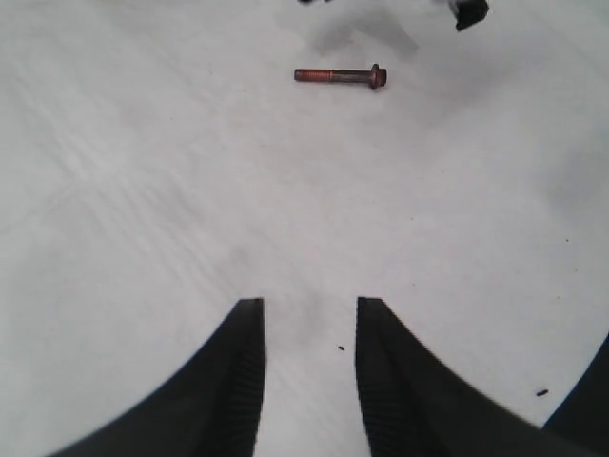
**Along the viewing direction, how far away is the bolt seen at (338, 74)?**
About 37.1 centimeters

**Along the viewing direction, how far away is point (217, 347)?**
About 9.0 centimeters

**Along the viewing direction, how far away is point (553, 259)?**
About 34.2 centimeters

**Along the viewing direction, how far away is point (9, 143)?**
About 30.8 centimeters

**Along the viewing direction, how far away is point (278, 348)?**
About 28.2 centimeters

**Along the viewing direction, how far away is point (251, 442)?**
About 9.9 centimeters

